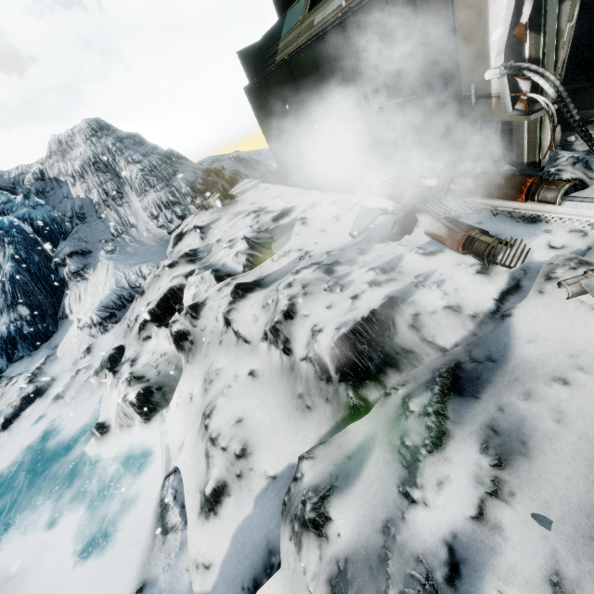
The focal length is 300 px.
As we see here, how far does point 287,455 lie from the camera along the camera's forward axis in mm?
3125

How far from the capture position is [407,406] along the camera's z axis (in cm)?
250

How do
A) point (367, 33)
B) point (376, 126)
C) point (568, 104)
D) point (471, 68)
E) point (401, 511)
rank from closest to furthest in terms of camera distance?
point (401, 511)
point (568, 104)
point (471, 68)
point (367, 33)
point (376, 126)

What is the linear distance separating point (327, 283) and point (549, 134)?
3.39 m

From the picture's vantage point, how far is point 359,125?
20.4 ft

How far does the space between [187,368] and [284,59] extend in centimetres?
733

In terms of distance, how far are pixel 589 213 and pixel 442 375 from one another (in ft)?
8.01

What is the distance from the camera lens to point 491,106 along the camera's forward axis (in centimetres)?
358

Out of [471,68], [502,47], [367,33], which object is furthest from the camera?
[367,33]

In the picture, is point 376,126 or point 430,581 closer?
point 430,581

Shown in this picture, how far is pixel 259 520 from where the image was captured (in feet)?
9.56

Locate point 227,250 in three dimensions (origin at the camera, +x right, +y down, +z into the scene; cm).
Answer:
(-158, -107, 677)

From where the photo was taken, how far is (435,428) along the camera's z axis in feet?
7.16

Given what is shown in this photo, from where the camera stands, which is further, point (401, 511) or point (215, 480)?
point (215, 480)

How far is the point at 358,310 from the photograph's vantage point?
3232 millimetres

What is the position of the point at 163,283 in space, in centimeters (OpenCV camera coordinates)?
(-338, -34, 753)

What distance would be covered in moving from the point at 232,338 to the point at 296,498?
94.4 inches

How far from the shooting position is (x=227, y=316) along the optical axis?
4559mm

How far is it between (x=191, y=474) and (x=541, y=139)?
610 cm

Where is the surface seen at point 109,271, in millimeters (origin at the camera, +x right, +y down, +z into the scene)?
(-6597, -900, 10477)

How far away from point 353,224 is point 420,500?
4536 millimetres

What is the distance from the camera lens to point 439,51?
427 cm

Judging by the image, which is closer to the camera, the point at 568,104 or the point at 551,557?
the point at 551,557
